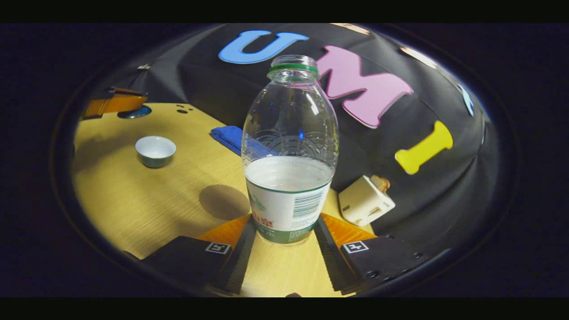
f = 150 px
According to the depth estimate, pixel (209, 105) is 66.0 cm from the camera.
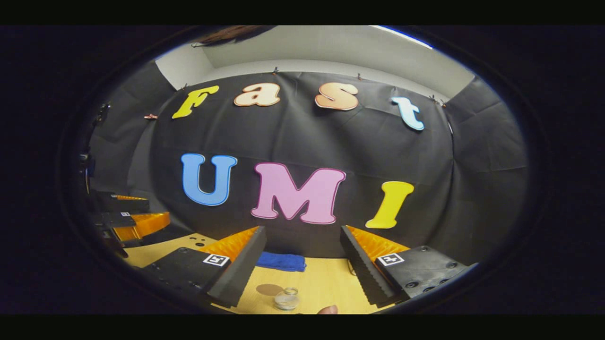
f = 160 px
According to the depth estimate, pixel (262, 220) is 74.5 cm from the camera.
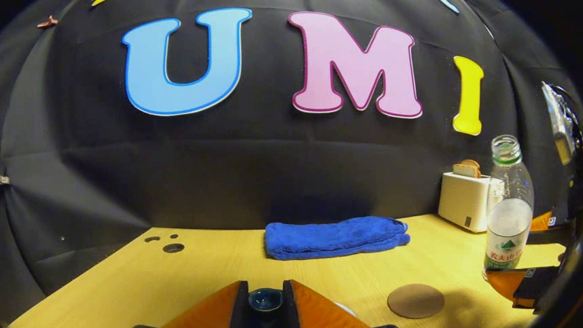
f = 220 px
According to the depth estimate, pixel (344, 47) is 42.4 cm from the camera.
